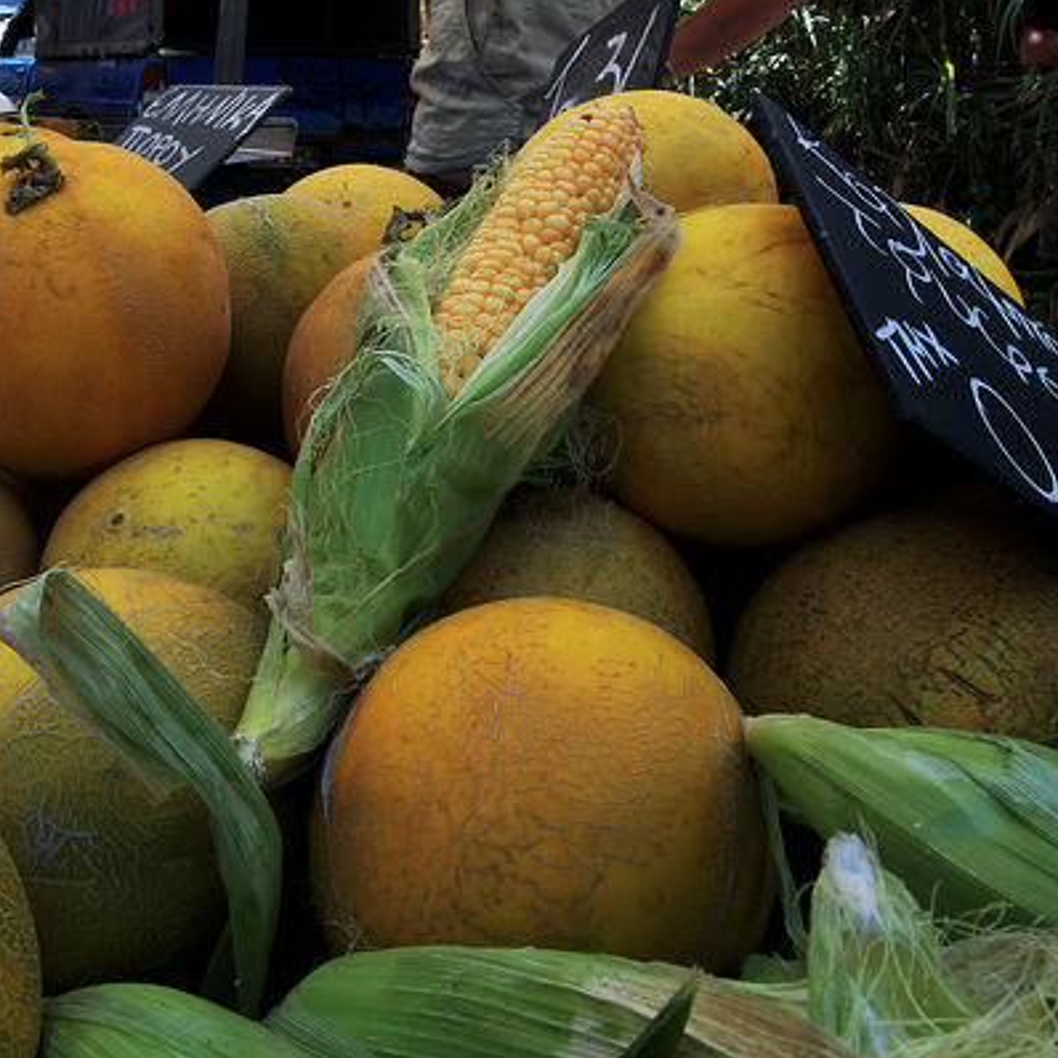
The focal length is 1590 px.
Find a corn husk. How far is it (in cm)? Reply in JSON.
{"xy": [429, 461], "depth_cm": 53.5}
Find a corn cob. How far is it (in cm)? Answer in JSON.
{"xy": [532, 229], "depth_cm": 60.2}
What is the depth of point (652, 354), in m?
0.559
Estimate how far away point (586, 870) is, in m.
0.453
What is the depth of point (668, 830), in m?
0.458
